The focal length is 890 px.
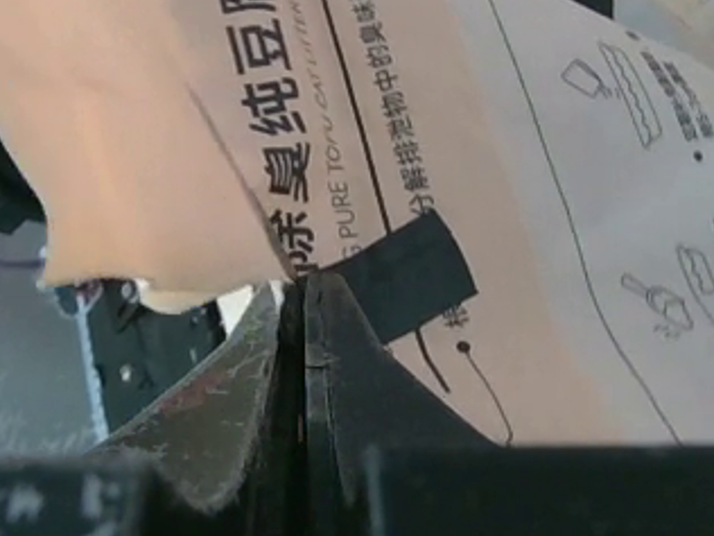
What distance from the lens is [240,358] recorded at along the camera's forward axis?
105 mm

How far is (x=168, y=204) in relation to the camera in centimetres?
14.1

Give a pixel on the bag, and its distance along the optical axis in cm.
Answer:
(627,184), 17.2 cm

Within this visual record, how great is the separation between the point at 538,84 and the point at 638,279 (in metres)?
0.041

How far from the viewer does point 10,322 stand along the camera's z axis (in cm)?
72.3

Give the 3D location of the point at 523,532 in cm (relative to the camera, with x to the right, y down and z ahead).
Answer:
(0.6, 1.0, 3.4)

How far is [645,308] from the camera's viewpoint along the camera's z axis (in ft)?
0.544

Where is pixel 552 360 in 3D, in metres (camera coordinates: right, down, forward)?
(0.034, 0.016, 0.157)

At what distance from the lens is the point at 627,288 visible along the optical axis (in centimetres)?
16.6

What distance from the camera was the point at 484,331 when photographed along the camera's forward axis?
0.154 m

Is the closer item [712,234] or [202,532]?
[202,532]

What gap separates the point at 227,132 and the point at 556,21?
77 millimetres

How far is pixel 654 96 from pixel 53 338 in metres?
0.560

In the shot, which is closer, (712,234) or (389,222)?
(389,222)

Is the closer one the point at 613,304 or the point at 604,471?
the point at 604,471

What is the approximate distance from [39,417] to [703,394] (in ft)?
1.864

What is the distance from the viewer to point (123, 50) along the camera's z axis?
137mm

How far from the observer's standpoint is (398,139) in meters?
0.157
